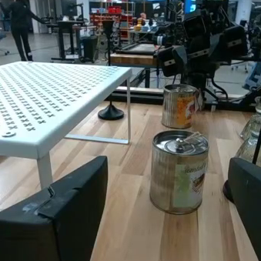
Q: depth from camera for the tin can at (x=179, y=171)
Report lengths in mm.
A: 303 mm
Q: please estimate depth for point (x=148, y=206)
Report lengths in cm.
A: 34.3 cm
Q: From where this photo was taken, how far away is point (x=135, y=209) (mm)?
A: 337 mm
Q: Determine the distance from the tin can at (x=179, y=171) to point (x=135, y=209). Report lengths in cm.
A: 8.3 cm
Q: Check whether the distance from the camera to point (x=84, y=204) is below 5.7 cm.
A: no
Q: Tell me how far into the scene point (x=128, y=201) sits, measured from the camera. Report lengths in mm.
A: 350 mm
